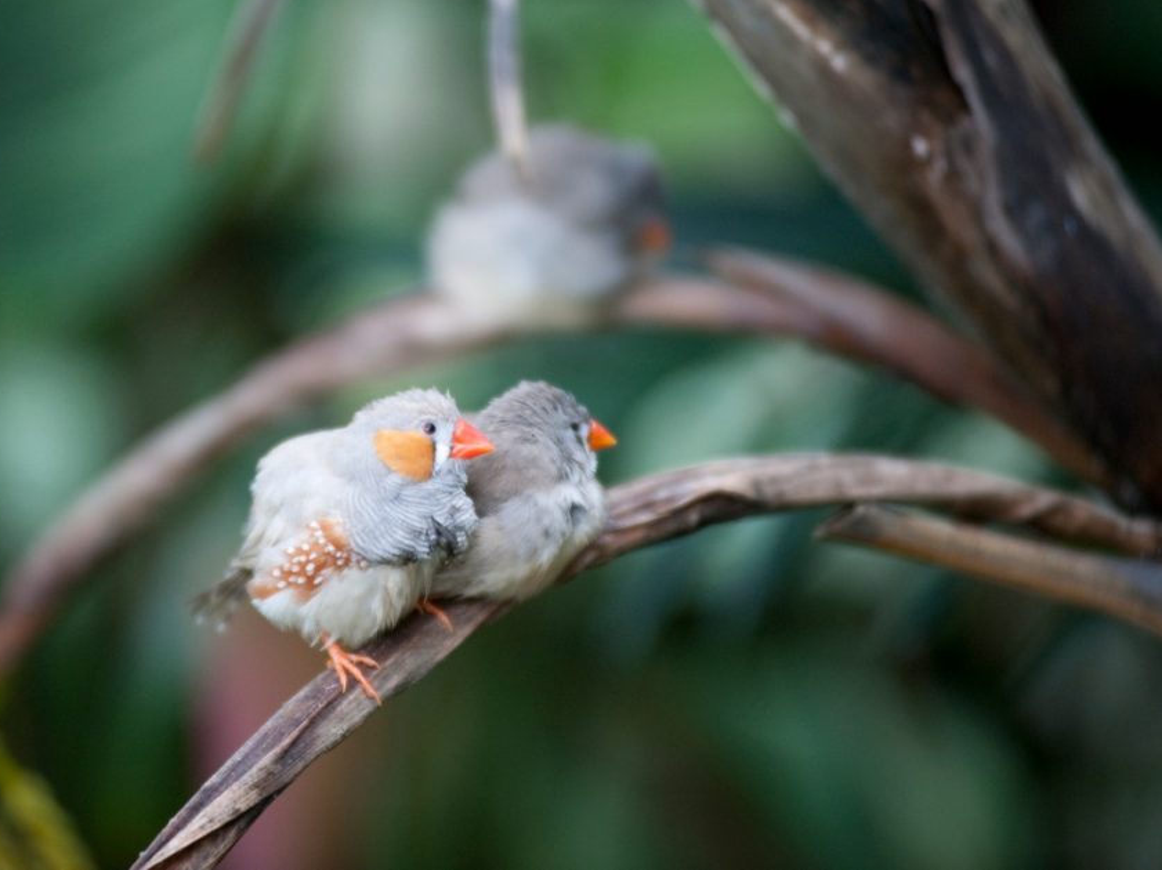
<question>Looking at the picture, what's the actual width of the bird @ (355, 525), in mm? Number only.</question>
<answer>53</answer>
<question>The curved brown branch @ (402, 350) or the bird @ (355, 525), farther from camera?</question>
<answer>curved brown branch</answer>
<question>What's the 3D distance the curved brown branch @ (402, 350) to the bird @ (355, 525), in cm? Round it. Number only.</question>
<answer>28</answer>
